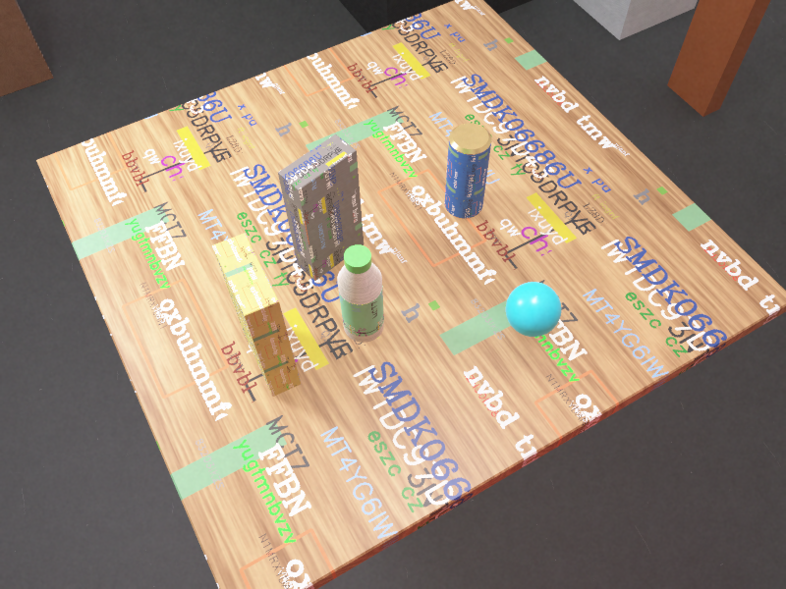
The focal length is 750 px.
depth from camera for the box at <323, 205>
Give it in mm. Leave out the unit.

875

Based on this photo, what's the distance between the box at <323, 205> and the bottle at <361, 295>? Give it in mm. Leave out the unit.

122

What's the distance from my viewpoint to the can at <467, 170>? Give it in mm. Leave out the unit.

939

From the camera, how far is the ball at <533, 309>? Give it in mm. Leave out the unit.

872

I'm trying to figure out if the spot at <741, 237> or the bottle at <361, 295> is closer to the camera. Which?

bottle at <361, 295>

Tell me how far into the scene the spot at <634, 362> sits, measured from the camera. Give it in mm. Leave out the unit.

901

